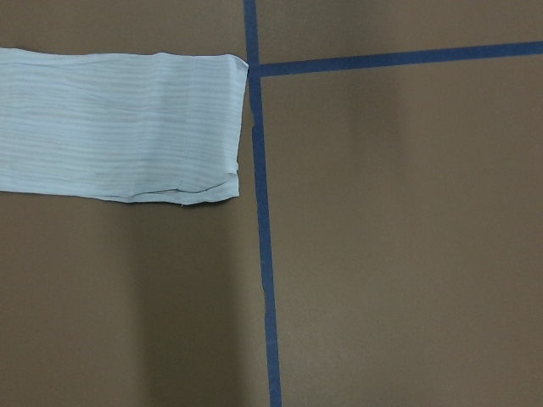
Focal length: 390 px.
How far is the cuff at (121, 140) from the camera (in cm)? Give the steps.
Physical span ≈ 12.4 cm
Opposite edges: (119, 201), (124, 54)
Span in pixels = √((124 − 119)² + (201 − 54)²) = 147 px
Distance from the camera = focal length × physical span ÷ span in pixels = 390 × 12.4 ÷ 147 = 32.9 cm
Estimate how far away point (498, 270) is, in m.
0.33
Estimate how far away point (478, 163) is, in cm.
32.1
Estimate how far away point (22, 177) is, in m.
0.34
